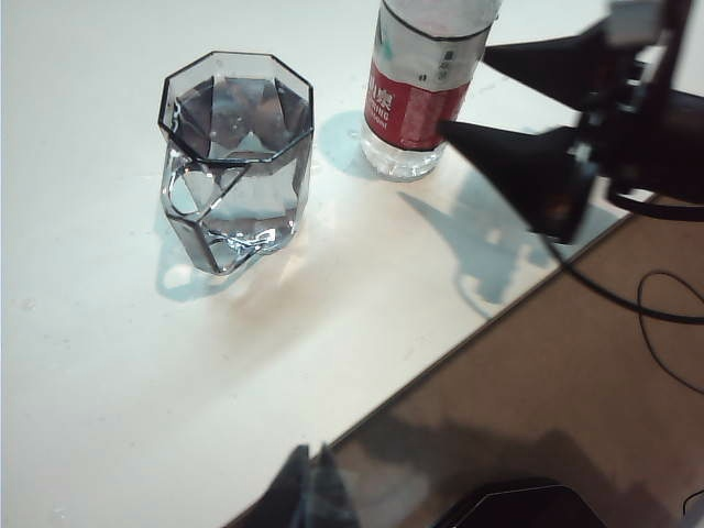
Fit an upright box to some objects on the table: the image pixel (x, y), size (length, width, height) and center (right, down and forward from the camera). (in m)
clear glass mug: [237, 128], [0.100, 0.076, 0.100], [-0.062, -0.050, 0.301] m

